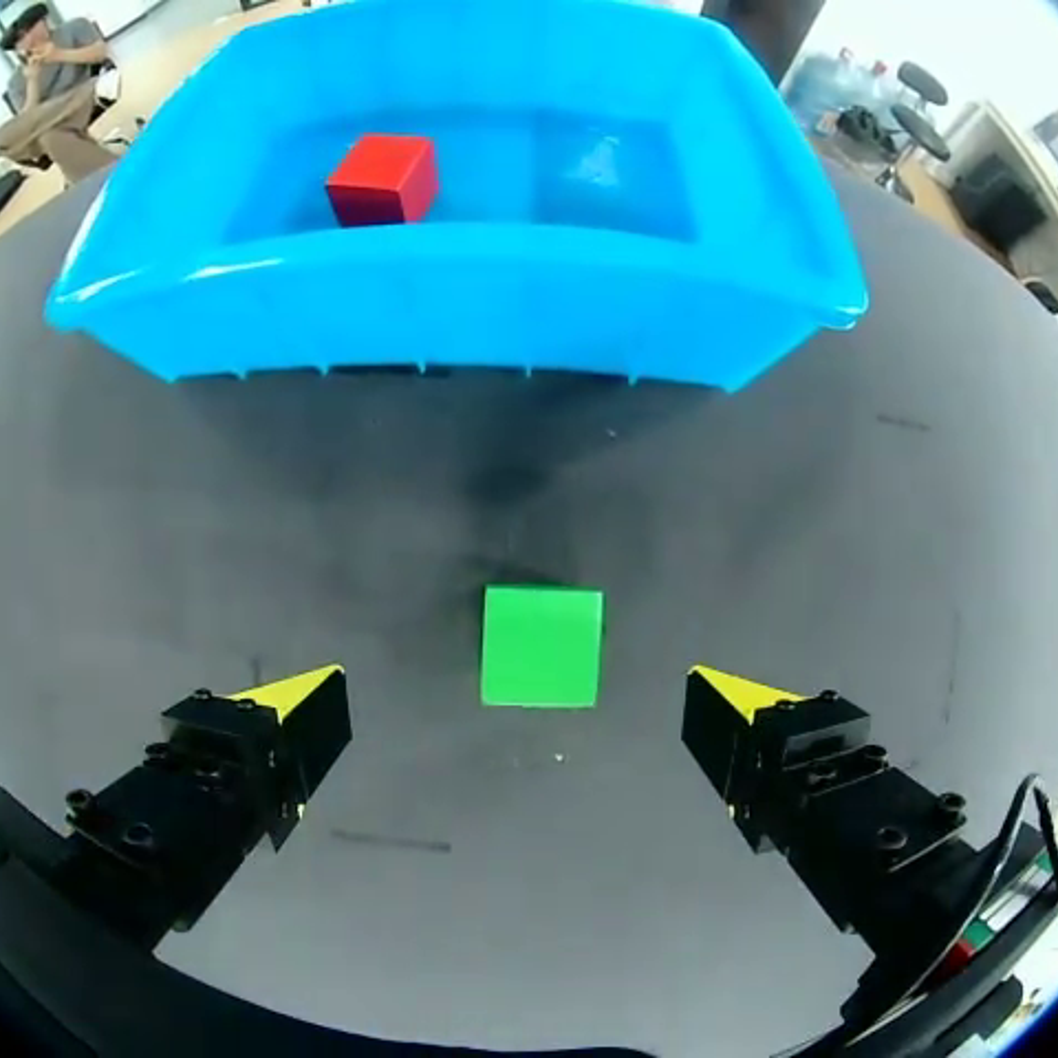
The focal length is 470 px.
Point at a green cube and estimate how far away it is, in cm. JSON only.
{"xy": [541, 660], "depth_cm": 11.0}
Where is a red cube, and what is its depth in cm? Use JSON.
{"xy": [384, 181], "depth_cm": 11.9}
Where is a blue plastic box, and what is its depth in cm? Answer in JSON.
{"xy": [633, 221], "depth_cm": 15.5}
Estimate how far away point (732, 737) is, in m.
0.082
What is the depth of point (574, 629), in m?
0.112
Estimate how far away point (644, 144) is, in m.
0.163
